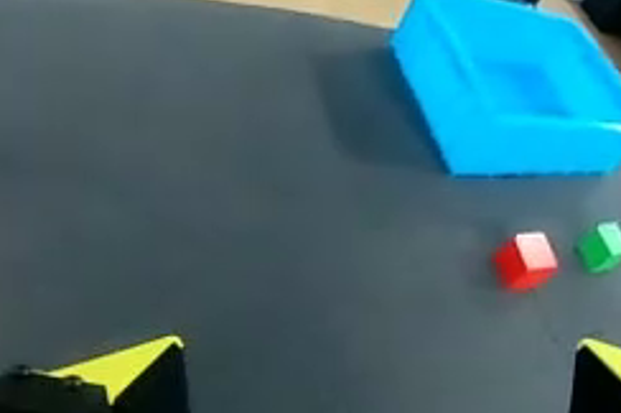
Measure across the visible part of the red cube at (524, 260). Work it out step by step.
True span ≈ 4.4 cm
Opposite edges: (497, 272), (554, 249)
Span in pixels = √((554 − 497)² + (272 − 249)²) = 61 px
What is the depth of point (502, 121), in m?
0.376
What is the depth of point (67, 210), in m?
0.258
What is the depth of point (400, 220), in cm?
36.3
